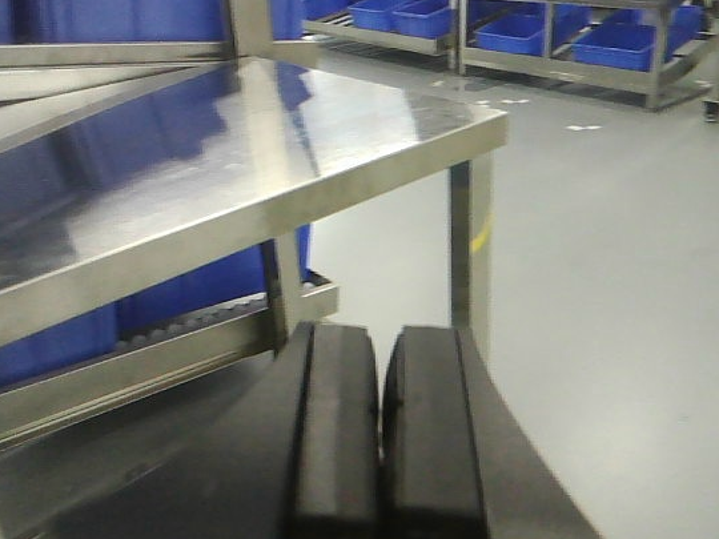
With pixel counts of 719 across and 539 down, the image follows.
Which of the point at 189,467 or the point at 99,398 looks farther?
the point at 99,398

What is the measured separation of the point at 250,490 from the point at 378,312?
5.604 feet

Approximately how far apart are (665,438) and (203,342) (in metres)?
0.909

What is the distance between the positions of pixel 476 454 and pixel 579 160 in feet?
8.847

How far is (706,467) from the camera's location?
4.081ft

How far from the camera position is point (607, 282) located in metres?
1.814

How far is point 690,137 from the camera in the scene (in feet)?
8.946

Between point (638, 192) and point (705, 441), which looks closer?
point (705, 441)

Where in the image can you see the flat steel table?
(286, 136)

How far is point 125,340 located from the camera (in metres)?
1.174

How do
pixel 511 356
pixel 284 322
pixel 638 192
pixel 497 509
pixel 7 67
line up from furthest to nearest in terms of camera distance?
1. pixel 638 192
2. pixel 511 356
3. pixel 284 322
4. pixel 7 67
5. pixel 497 509

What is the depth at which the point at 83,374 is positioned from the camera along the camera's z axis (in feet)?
3.581

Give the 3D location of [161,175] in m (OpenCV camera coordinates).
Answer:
(-0.170, -0.081, 0.562)

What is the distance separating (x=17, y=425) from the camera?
41.52 inches

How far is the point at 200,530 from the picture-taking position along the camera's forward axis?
6.7 cm

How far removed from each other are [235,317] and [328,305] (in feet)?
0.723

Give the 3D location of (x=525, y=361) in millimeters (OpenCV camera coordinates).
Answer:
(385, 213, 1546)

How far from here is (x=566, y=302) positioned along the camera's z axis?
1744 millimetres
